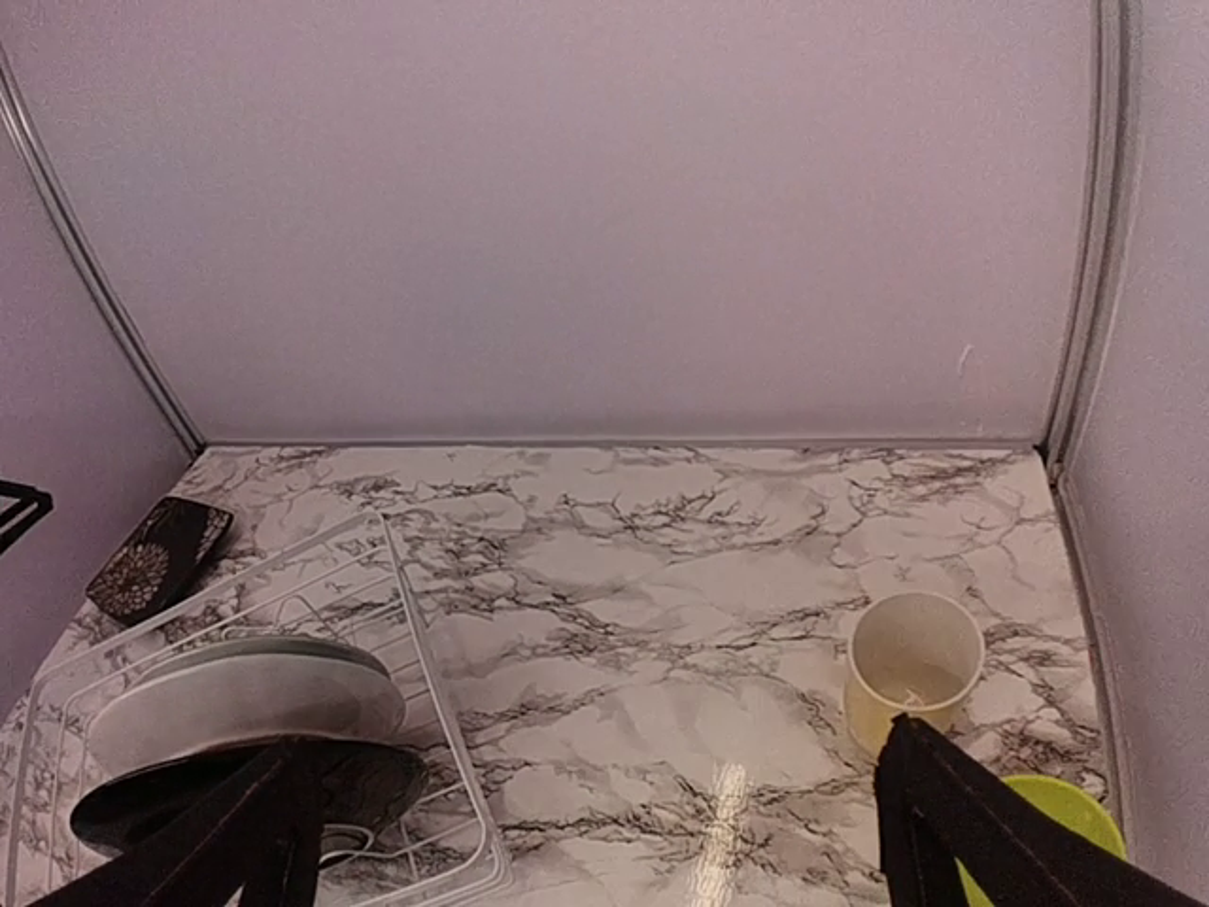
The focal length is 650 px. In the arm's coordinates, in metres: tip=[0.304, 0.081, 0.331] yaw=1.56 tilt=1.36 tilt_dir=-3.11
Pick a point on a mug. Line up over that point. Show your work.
Mug: pixel (911, 666)
Going straight down, the gripper lands: below the image
Gap right in the image ≈ 0.152 m
Gap up in the image ≈ 0.161 m
Image right, in the arm's axes = (cos(yaw), sin(yaw)) = (cos(1.56), sin(1.56)) = (0.011, 1.000)
Image up, in the arm's axes = (-sin(yaw), cos(yaw)) = (-1.000, 0.011)
Move = gap right * image right + gap up * image up = 0.152 * (0.011, 1.000) + 0.161 * (-1.000, 0.011) = (-0.159, 0.154) m
Target = tip + move = (0.304, 0.081) + (-0.159, 0.154) = (0.145, 0.235) m
Length of the move = sqrt((-0.159)^2 + 0.154^2) = 0.221 m
Lined up to begin with (within 0.02 m)? 0.221 >= 0.02, so no
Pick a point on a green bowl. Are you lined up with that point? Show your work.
Green bowl: pixel (1079, 815)
Going straight down, the gripper lands: below the image
Gap right in the image ≈ 0.203 m
Gap up in the image ≈ 0.020 m
Image right, in the arm's axes = (cos(yaw), sin(yaw)) = (cos(1.56), sin(1.56)) = (0.011, 1.000)
Image up, in the arm's axes = (-sin(yaw), cos(yaw)) = (-1.000, 0.011)
Move = gap right * image right + gap up * image up = 0.203 * (0.011, 1.000) + 0.020 * (-1.000, 0.011) = (-0.018, 0.203) m
Target = tip + move = (0.304, 0.081) + (-0.018, 0.203) = (0.286, 0.284) m
Length of the move = sqrt((-0.018)^2 + 0.203^2) = 0.204 m
Lined up (within 0.02 m)? 0.204 >= 0.02, so no
